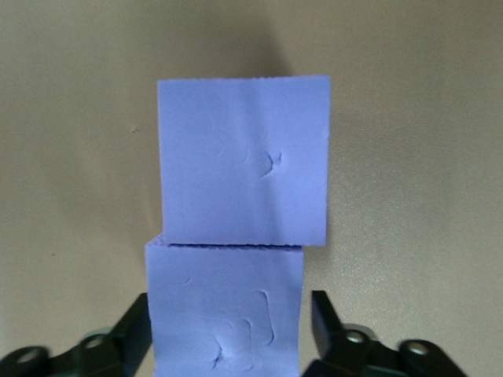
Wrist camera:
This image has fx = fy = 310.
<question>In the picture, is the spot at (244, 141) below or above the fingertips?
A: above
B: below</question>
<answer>A</answer>
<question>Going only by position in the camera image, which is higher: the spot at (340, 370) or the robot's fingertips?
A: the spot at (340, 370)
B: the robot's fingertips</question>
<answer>B</answer>
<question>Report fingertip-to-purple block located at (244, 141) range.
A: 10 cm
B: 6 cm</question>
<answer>A</answer>
